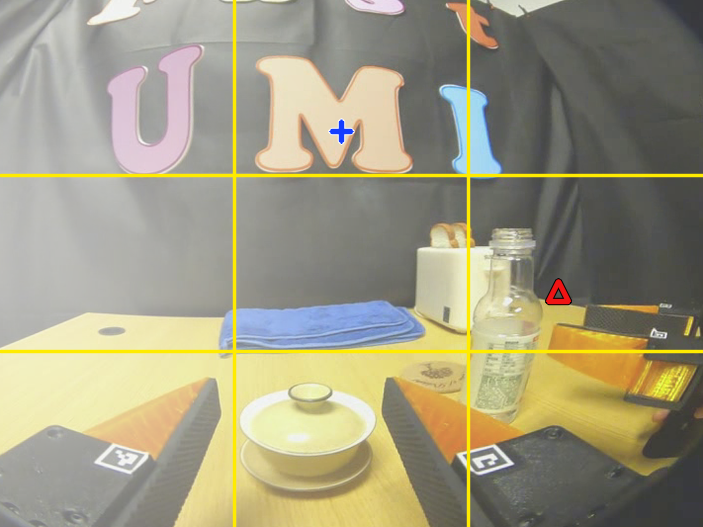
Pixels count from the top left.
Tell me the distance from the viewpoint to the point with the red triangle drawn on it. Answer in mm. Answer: about 689 mm
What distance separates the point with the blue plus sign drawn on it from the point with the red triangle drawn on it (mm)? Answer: about 684 mm
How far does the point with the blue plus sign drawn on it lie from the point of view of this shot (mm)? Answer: about 617 mm
